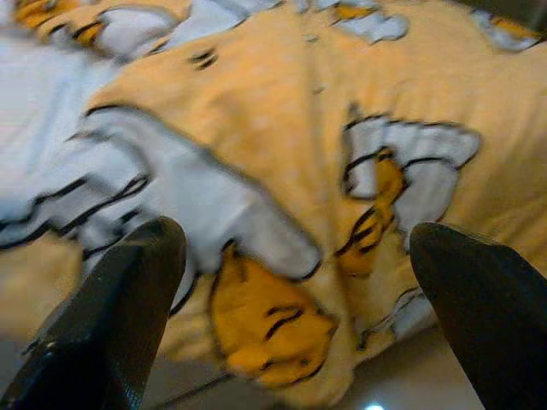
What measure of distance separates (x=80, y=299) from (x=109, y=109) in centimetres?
28.0

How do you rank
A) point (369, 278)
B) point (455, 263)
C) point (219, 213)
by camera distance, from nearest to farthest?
point (455, 263) < point (219, 213) < point (369, 278)

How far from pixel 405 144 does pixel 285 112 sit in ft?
0.487

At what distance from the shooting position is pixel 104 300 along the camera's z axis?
2.42 inches

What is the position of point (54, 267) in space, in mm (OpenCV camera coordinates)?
(-162, 48, 257)

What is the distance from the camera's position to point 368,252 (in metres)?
0.331

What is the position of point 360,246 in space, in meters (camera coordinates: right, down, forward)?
(0.082, 0.041, 0.327)

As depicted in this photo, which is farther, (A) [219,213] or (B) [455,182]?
(B) [455,182]

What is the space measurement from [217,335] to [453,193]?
308 mm

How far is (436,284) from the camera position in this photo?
3.60 inches

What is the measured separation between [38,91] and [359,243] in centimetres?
33.9

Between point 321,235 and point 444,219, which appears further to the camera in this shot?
point 444,219

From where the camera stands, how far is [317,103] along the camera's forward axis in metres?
0.322

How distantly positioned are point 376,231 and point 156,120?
22.3 cm

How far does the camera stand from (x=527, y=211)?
526 millimetres

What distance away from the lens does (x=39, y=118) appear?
12.06 inches

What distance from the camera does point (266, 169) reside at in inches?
11.90

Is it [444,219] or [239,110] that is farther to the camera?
[444,219]

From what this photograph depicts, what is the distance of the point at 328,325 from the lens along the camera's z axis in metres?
0.340

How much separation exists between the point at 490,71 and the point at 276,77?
1.017 ft

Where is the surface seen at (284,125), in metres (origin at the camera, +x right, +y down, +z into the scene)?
(0.010, -0.067, 0.301)

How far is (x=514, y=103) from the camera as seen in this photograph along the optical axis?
0.425 meters

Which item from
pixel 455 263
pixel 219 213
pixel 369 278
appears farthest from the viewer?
pixel 369 278
